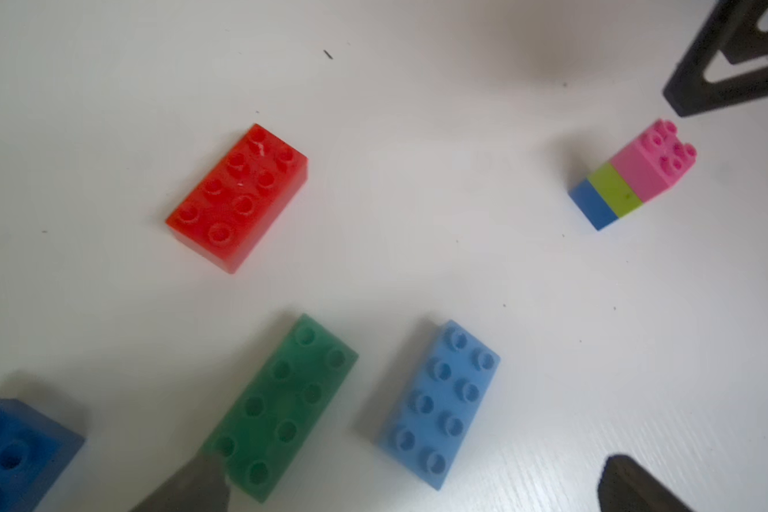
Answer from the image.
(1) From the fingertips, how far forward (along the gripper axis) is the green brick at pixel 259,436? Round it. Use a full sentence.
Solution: The forward offset of the green brick at pixel 259,436 from the gripper's fingertips along the approach axis is 0.04m.
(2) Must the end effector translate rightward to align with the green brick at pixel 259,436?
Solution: no
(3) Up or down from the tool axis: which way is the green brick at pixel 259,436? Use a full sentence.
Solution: For pointing at the green brick at pixel 259,436, the required vertical shift in the gripper's frame is down.
